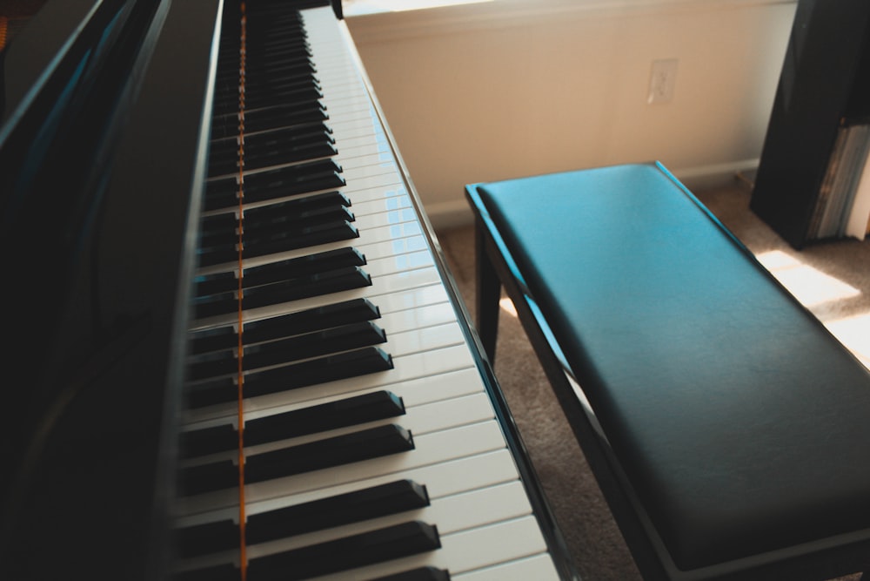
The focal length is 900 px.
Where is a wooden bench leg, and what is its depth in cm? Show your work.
Pixel: (486, 296)
Edge pixels: (478, 226), (491, 364)
Size in the image = sqrt((491 - 478)**2 + (364 - 226)**2) = 139 px
Real size ~ 25.0 cm
Depth = focal length * real size / size in the image = 900 * 25.0 / 139 = 161.9 cm
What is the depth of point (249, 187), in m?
1.18
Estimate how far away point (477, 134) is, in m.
2.19
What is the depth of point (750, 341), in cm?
114.7
